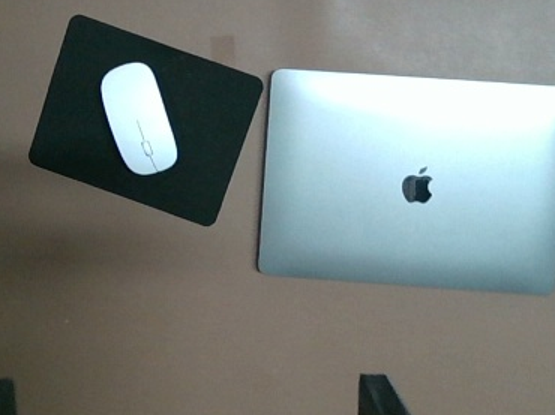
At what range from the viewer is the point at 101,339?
627mm

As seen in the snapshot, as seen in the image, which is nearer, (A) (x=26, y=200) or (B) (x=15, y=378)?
(A) (x=26, y=200)

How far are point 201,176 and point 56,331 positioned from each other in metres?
0.237

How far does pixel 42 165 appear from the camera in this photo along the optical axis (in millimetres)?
588

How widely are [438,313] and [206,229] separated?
25.8 centimetres

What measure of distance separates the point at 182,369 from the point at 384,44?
0.401 m

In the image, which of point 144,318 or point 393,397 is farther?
point 144,318

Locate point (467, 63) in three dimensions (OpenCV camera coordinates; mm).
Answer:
(185, -142, 580)

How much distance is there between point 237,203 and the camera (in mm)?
601

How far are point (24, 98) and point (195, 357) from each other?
1.079 feet

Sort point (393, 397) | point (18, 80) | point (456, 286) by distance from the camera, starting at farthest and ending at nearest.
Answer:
point (456, 286)
point (18, 80)
point (393, 397)

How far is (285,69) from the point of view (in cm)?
56.9

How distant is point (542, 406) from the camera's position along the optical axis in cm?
65.3

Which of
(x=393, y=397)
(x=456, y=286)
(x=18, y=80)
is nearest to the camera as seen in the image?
(x=393, y=397)

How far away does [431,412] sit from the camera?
0.652m

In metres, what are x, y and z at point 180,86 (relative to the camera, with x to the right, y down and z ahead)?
(-0.098, -0.123, 0.574)

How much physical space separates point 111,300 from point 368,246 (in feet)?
0.908

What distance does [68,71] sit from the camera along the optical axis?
568 millimetres

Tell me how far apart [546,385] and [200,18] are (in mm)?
526

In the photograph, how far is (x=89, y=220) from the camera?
0.601 m

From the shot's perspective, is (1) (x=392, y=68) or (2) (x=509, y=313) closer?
(1) (x=392, y=68)

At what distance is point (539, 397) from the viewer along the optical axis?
651 mm

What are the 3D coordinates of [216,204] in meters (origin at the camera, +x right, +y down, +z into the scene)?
(-0.064, -0.004, 0.600)
